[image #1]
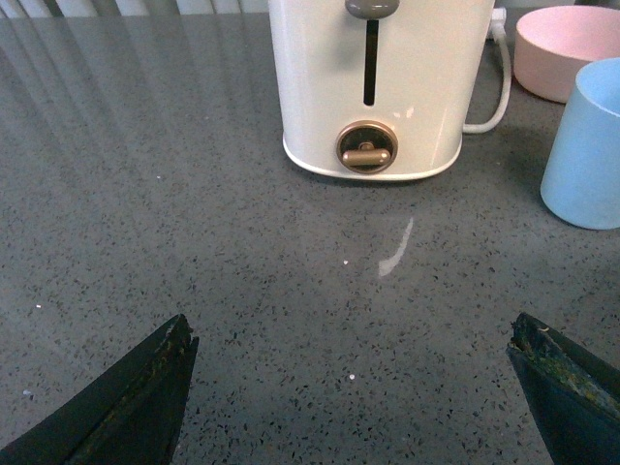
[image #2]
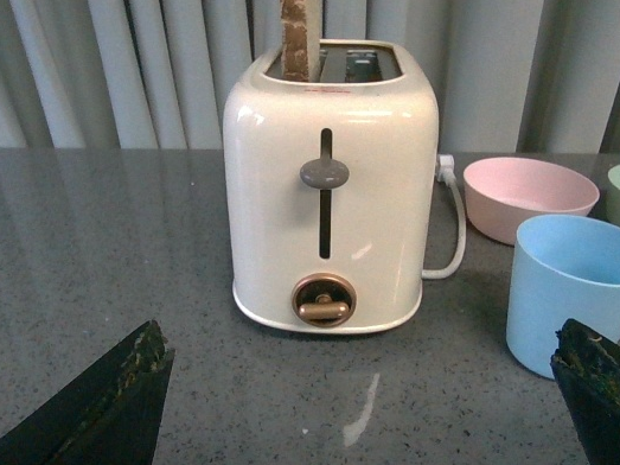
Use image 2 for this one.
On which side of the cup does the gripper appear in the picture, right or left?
left

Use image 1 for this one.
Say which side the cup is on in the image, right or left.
right

